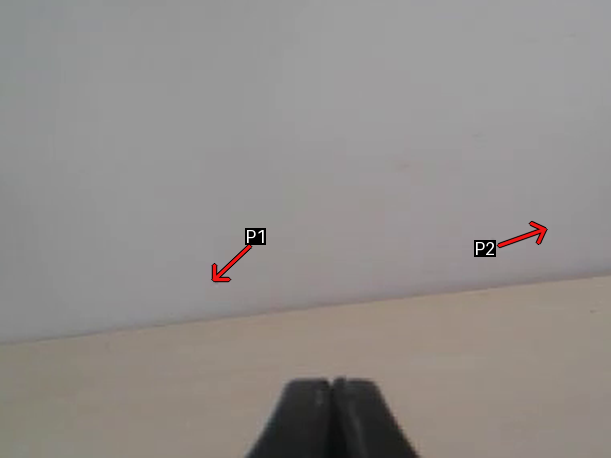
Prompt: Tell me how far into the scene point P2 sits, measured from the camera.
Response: around 715 mm

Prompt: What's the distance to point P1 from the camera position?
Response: around 703 mm

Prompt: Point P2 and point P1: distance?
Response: around 303 mm

